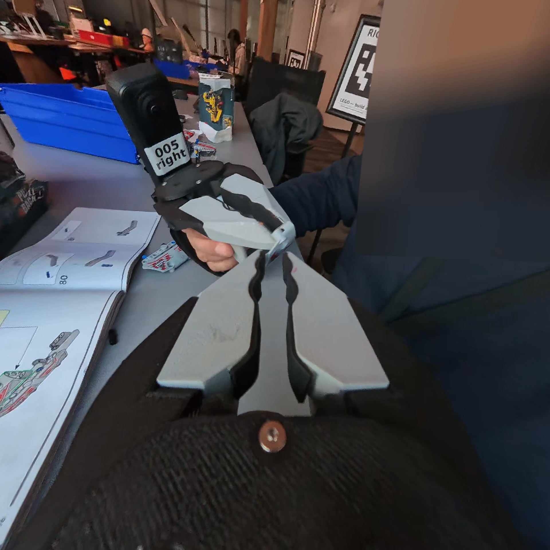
Check whether the distance from the camera to the blue bin near (65, 119) is below 0.3 m.
Answer: no
Next, the distance between the blue bin near (65, 119) and the grey-and-red lego subassembly near (163, 260). Report lengths in meters. Digits only.
Answer: 0.464
Depth-wise, the spot at pixel (285, 389) or the grey-and-red lego subassembly near (163, 260): which comes first?
Answer: spot at pixel (285, 389)
How far off is the open instruction booklet near (74, 268) from whoever took this picture (meters)? Digits only.
Answer: 0.256
